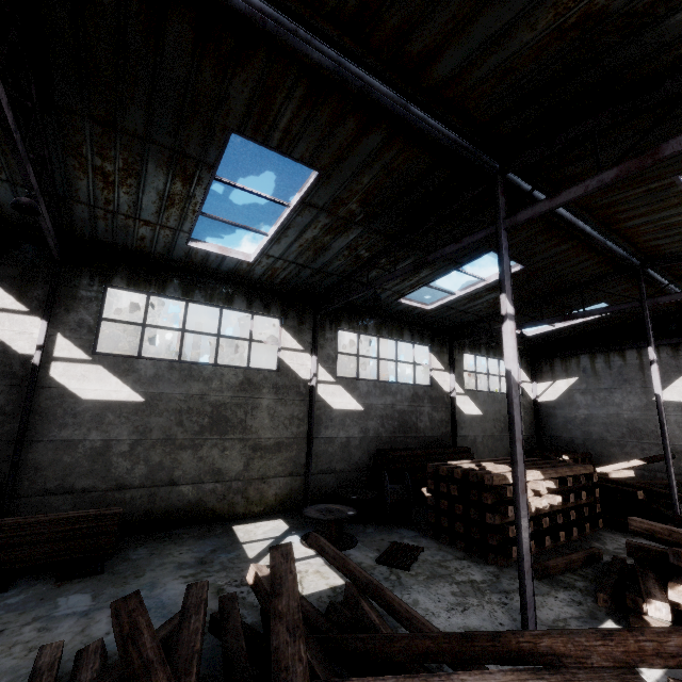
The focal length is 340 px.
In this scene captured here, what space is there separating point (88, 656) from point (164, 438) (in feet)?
22.8

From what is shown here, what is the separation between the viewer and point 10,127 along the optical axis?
4773 millimetres

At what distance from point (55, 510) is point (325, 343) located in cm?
929

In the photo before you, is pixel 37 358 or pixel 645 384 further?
pixel 645 384

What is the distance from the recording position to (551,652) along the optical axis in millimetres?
2883

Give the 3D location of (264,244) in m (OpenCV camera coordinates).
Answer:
(-2.21, -2.80, 9.89)

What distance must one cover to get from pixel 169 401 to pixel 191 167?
665cm

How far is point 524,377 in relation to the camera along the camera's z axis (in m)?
21.3

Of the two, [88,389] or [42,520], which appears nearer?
[42,520]

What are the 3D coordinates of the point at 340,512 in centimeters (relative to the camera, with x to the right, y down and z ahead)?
(-1, 476, 948)

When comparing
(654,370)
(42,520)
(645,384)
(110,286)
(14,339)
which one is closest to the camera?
(42,520)

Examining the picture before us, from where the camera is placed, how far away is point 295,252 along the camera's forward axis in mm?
10391

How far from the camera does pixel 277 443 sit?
11977 millimetres

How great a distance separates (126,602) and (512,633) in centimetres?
344

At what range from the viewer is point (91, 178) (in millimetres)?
7387

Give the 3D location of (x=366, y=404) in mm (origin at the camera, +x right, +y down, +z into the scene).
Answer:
(1052, 2663, 14320)

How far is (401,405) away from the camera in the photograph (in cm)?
1537

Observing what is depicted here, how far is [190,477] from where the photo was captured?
10328mm

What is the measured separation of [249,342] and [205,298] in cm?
208

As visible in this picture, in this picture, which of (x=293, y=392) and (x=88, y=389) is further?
(x=293, y=392)

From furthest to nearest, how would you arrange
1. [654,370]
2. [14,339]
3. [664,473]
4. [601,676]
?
[664,473] > [654,370] > [14,339] > [601,676]

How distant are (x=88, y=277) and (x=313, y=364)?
24.5 ft

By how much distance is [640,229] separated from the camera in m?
9.38
